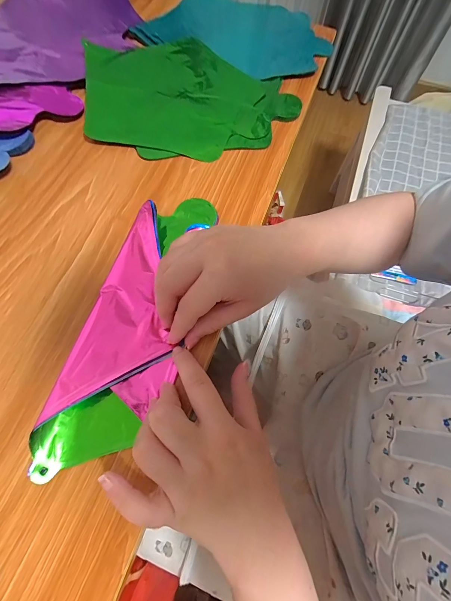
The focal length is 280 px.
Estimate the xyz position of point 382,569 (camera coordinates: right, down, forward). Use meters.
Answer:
(0.130, 0.223, 0.234)

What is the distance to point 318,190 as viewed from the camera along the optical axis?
5.806 feet

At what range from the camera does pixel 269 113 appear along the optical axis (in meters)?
0.374

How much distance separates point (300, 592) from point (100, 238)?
339mm

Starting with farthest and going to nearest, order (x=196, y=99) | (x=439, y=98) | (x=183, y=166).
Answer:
(x=439, y=98) > (x=196, y=99) > (x=183, y=166)

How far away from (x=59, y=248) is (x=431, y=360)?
1.206 ft

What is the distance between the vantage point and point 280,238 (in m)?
0.231

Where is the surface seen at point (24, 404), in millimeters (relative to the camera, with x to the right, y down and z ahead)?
(-162, 84, 227)

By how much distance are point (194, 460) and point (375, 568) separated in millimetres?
206

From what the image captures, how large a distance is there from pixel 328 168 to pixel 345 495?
5.672ft

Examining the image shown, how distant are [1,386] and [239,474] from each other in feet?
0.663

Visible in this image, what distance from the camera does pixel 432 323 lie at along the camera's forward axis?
26.0 centimetres

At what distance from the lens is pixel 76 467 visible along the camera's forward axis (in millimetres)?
210

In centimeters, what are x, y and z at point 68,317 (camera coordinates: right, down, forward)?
(-14.4, 1.5, 25.9)

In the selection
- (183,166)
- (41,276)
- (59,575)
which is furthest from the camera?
(183,166)

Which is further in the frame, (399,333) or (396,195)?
(396,195)

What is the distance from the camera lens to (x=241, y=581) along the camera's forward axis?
0.188 meters

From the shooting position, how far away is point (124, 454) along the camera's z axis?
21.6cm

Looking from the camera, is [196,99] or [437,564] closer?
[437,564]

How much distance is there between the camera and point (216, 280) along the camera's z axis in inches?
8.26

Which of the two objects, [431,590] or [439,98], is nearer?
[431,590]

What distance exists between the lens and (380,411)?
289 mm

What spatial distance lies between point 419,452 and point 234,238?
235mm
